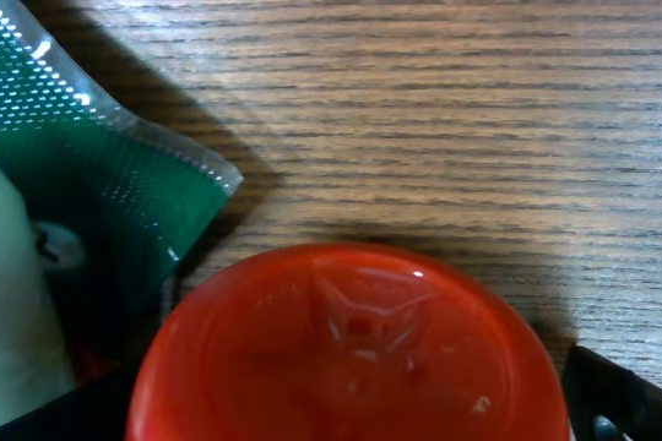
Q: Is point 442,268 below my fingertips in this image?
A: no
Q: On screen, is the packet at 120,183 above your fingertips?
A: yes
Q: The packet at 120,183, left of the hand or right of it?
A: left
